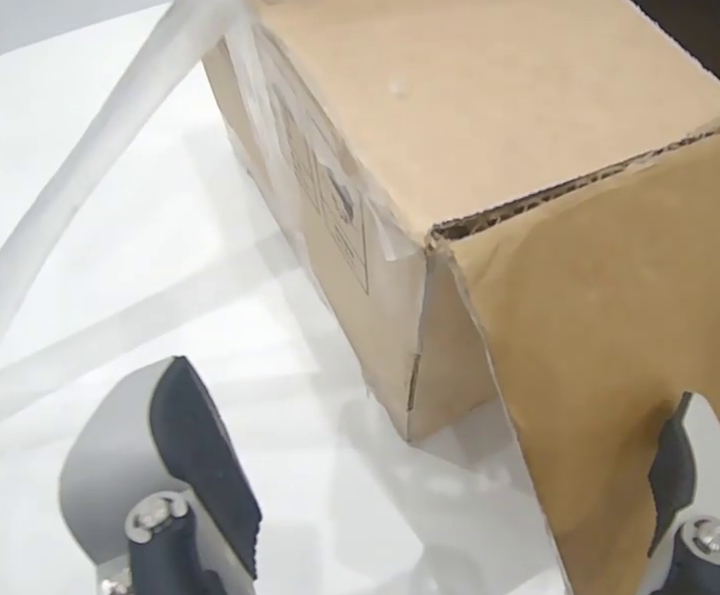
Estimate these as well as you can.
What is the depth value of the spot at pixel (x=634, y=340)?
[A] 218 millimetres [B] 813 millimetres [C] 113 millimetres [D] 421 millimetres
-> [C]
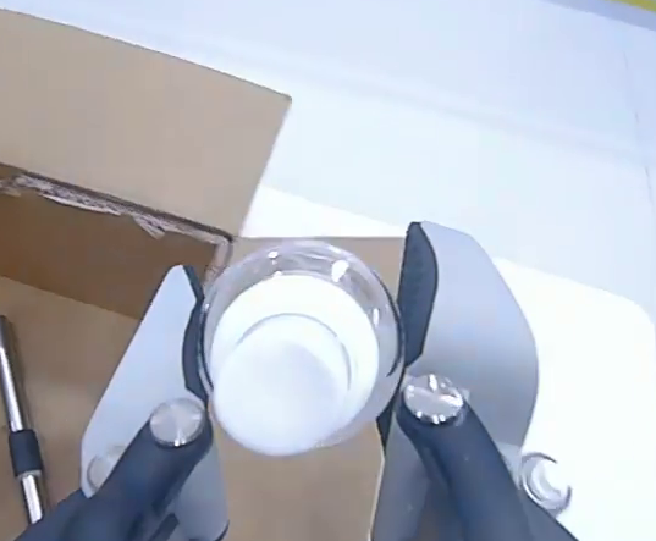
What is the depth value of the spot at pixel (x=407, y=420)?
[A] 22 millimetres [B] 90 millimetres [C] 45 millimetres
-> [B]
